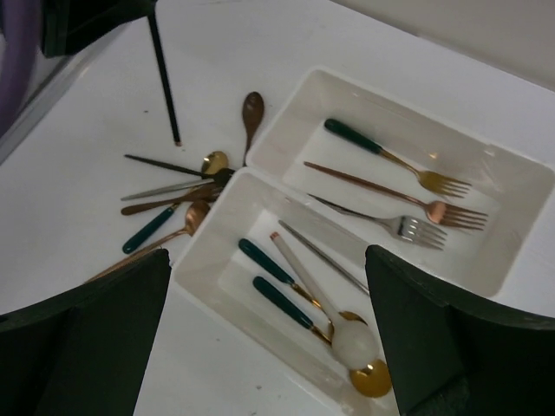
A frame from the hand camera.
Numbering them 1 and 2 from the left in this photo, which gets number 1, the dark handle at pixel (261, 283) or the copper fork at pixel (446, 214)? The dark handle
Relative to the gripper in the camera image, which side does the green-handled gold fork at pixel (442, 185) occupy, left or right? Right
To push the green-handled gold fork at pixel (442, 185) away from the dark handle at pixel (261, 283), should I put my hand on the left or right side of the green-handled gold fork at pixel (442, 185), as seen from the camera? Left
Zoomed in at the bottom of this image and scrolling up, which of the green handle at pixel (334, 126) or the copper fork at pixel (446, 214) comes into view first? The copper fork
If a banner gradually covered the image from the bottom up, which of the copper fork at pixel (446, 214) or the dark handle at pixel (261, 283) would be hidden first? The dark handle
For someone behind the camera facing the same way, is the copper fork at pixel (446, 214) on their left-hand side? No
